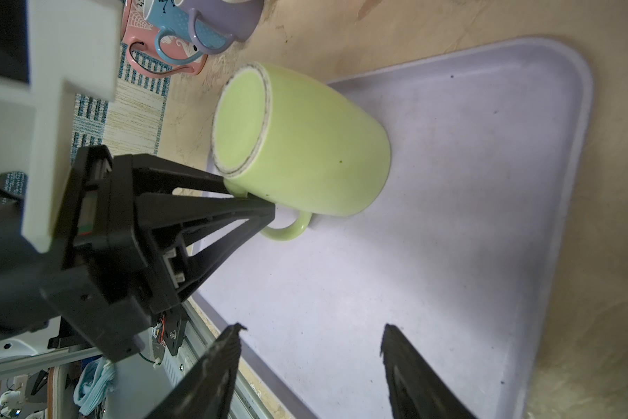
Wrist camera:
**Taking the camera as the origin, where is the mug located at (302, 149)? Express it as x, y, z in cm along x right, y down, z forward.**
(-0.5, -2.8, 12.2)

**Could you work out the 3D offset from the gripper's fingertips to the handle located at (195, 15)? Three numbers please, in cm, along the camera axes: x right, y down, z forward.**
(-14.2, -27.1, 19.5)

